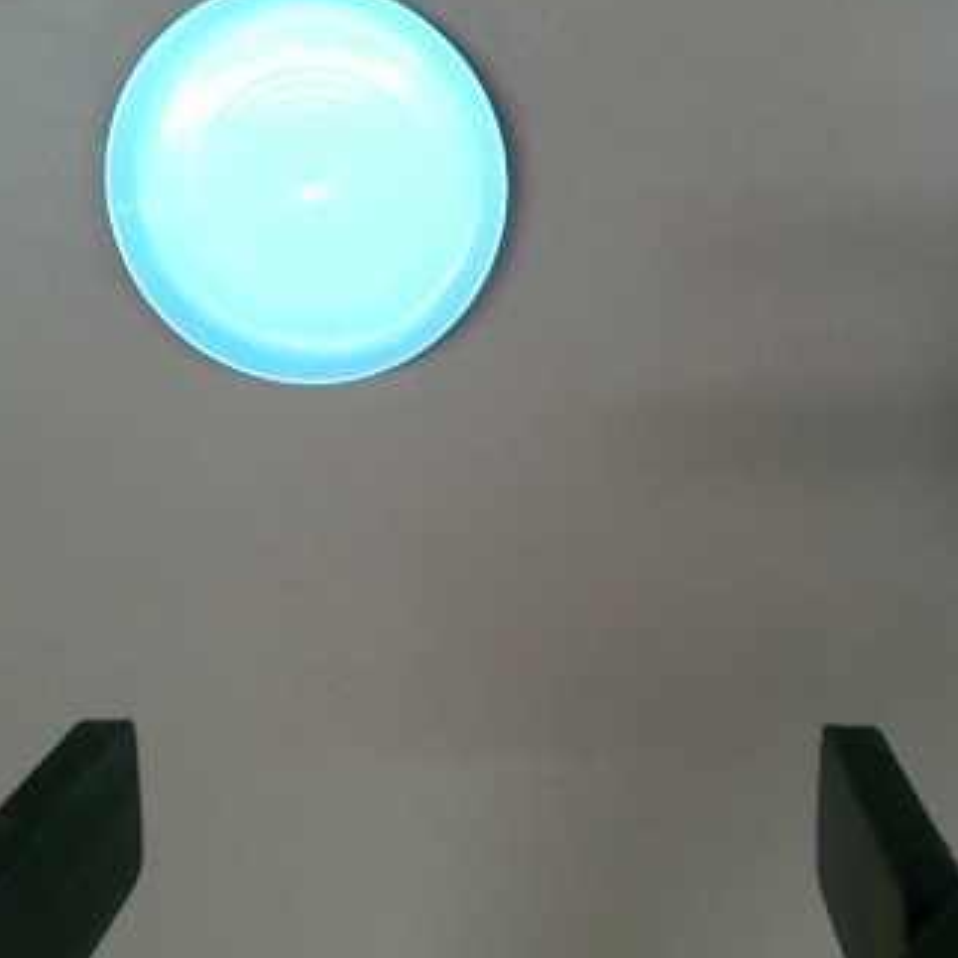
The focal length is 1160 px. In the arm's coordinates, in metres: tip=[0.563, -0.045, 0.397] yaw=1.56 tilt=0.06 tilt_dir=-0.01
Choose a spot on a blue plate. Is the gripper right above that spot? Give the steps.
Blue plate: pixel (307, 165)
Where the gripper would land: (530, 361)
Gap right in the picture ≈ -0.102 m
Gap up in the picture ≈ 0.096 m
Picture right, in the arm's axes = (cos(yaw), sin(yaw)) = (cos(1.56), sin(1.56)) = (0.011, 1.000)
Picture up, in the arm's axes = (-sin(yaw), cos(yaw)) = (-1.000, 0.011)
Move = gap right × picture right + gap up × picture up = -0.102 × (0.011, 1.000) + 0.096 × (-1.000, 0.011) = (-0.097, -0.101) m
New position = tip + move = (0.563, -0.045) + (-0.097, -0.101) = (0.466, -0.146) m
Distance to move = √((-0.097)² + (-0.101)²) = 0.140 m
Lined up (within 0.02 m)? 0.140 ≥ 0.02, so no
